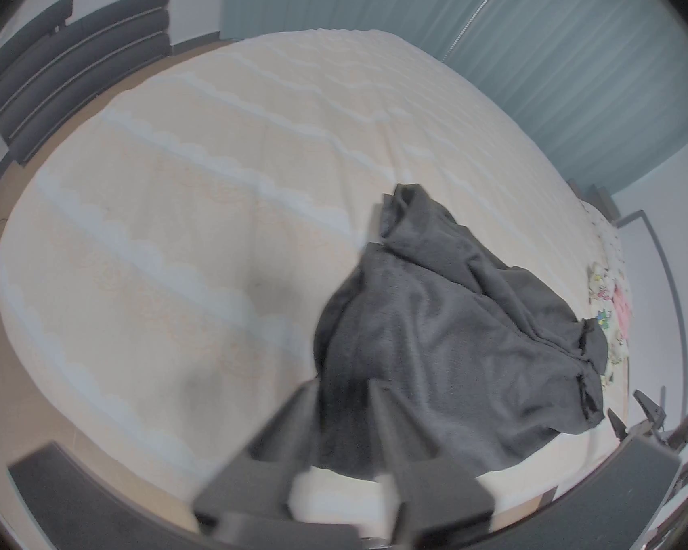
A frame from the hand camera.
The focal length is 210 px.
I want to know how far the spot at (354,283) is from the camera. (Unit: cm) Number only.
12.3

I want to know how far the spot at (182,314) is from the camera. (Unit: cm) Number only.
8.5

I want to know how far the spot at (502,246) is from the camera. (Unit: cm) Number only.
20.2

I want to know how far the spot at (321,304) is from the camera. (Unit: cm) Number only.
11.2

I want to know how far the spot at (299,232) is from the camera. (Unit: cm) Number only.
12.2

